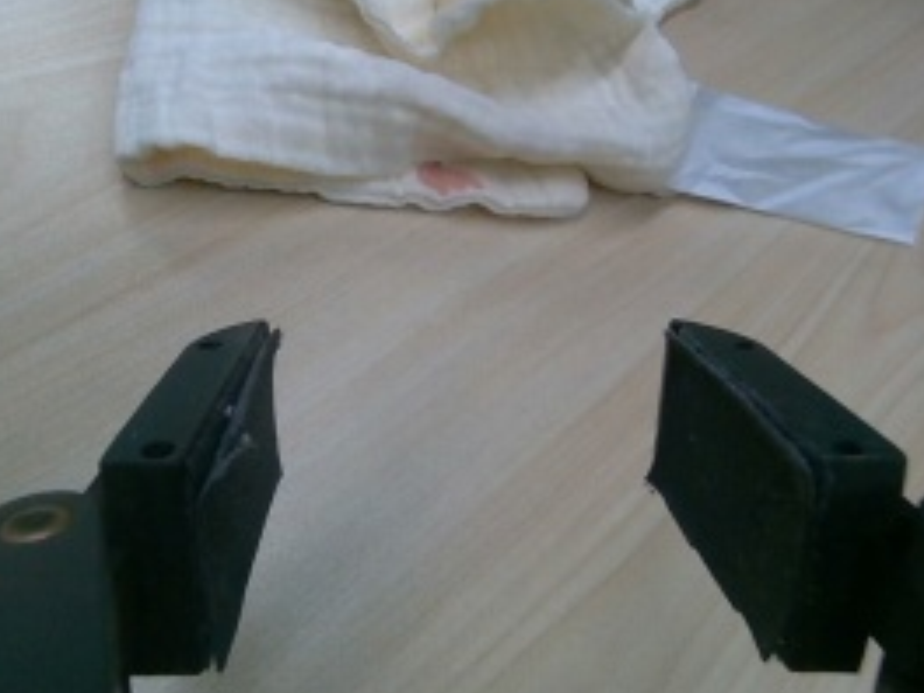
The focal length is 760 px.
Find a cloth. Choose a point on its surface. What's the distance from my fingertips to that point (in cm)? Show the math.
Where the fingertips would meet: at (460, 380), depth: about 11.4 cm
Cloth: at (316, 99), depth: about 18.9 cm
Ahead = object depth - fingertip depth = 18.9 - 11.4 = 7.5 cm
Right of the fingertips: about -2.9 cm
Down from the fingertips: about -6.5 cm
Total distance = sqrt(ahead^2 + right^2 + down^2) = sqrt(7.5^2 + (-2.9)^2 + (-6.5)^2) = 10.3 cm
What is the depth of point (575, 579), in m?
0.15
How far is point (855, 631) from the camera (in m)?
0.07
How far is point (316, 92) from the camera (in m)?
0.19
